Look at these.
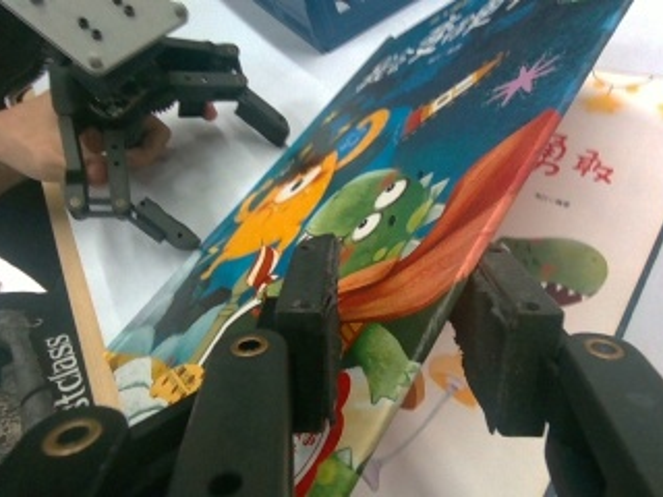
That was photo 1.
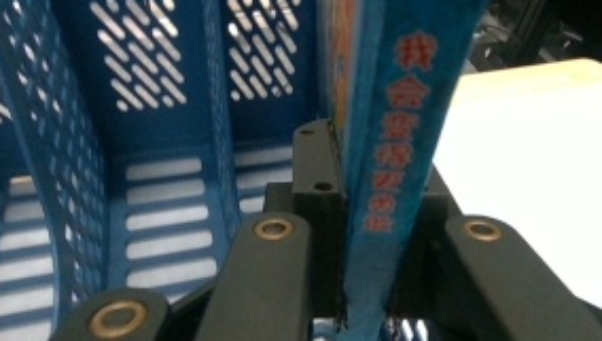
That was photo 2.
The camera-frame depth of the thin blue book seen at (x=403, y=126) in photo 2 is 6.1 cm.
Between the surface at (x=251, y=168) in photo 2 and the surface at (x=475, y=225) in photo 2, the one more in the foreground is the surface at (x=475, y=225) in photo 2.
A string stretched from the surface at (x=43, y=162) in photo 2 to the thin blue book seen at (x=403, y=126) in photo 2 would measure 19.9 cm.
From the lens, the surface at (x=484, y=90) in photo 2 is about 48.7 cm away.
